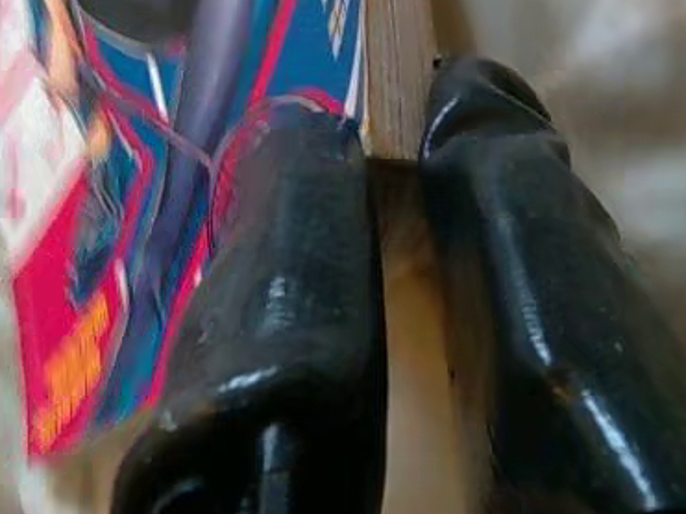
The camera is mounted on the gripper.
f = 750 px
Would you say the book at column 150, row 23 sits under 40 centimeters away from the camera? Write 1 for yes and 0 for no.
1
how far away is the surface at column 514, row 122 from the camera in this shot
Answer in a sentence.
The camera sees the surface at column 514, row 122 at a depth of 9.8 centimeters.
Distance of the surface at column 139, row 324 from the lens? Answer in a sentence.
The distance from the camera to the surface at column 139, row 324 is 17.3 centimeters.
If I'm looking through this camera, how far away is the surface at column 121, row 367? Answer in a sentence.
The surface at column 121, row 367 lies at roughly 17.1 centimeters from the camera.
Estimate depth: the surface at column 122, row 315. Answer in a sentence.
The camera is separated from the surface at column 122, row 315 by 17.2 centimeters.
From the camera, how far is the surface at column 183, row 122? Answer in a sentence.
The distance between the lens and the surface at column 183, row 122 is 16.7 centimeters.
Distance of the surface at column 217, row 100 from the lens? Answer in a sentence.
Relative to the camera, the surface at column 217, row 100 sits at a depth of 15.5 centimeters.
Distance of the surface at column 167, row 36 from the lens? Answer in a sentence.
The surface at column 167, row 36 is at a depth of 17.4 centimeters.
